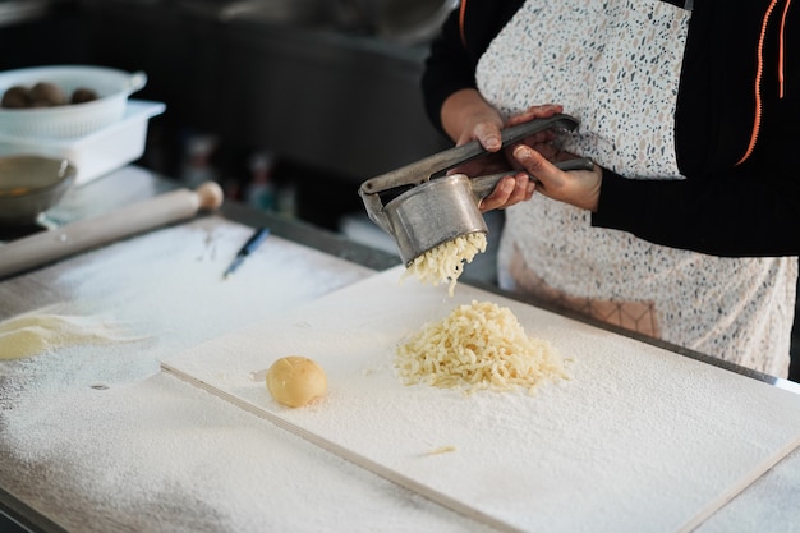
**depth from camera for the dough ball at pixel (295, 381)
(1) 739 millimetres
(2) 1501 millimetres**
2

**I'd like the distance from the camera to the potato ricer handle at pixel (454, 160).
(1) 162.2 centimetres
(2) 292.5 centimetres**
1

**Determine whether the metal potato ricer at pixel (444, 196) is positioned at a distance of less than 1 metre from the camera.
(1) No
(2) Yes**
1

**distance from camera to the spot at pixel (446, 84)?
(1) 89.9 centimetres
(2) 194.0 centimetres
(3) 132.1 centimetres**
2

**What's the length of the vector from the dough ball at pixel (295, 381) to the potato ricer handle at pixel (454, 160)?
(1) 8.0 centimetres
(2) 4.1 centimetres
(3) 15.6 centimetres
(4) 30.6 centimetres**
4

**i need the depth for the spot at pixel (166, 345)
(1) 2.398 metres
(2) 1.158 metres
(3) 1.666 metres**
3

